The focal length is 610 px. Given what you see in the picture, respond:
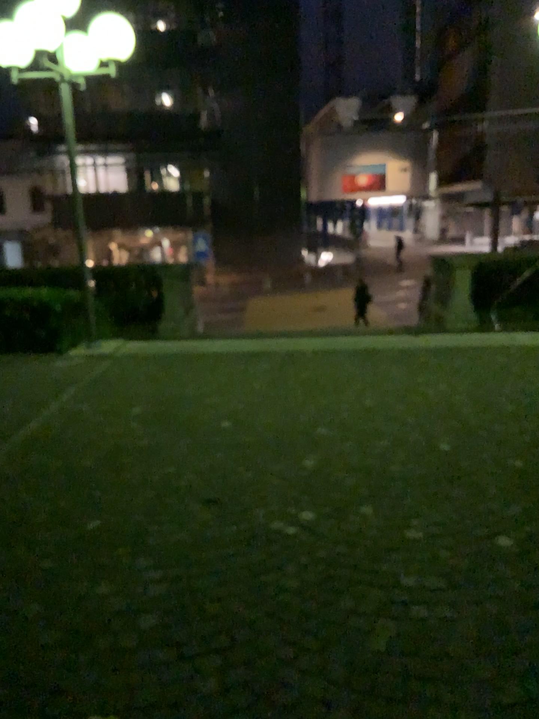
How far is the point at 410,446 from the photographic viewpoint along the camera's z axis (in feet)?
13.6

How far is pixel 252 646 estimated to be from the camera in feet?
7.31

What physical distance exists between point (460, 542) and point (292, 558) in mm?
814

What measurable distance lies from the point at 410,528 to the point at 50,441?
106 inches

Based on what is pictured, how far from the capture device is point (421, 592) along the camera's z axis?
2514 mm

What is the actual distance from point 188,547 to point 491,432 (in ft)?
8.08

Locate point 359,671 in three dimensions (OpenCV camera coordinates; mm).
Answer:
(311, 1091, 2080)

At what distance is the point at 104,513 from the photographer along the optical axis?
129 inches

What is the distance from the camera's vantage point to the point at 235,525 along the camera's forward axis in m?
3.12

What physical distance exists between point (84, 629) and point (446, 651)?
4.47 feet

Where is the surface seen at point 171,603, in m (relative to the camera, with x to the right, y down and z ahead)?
(-0.40, 1.03, 2.50)

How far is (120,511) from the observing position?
331 cm

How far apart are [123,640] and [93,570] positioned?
1.77 feet

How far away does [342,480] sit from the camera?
12.0ft

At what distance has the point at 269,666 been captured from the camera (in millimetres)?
2123

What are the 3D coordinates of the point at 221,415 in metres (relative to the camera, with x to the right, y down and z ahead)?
(-0.38, 0.52, 4.94)

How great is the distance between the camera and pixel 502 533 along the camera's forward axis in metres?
2.96
